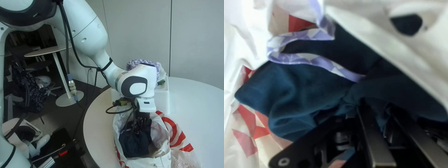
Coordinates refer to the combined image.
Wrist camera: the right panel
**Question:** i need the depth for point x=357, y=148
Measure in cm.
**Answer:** Maybe 11.3 cm.

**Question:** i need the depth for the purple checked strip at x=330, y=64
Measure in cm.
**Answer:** Maybe 14.0 cm.

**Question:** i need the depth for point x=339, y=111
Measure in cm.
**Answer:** Maybe 14.6 cm.

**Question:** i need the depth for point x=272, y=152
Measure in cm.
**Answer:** Maybe 22.7 cm.

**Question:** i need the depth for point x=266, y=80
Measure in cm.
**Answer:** Maybe 16.1 cm.

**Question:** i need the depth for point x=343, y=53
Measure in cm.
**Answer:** Maybe 14.4 cm.

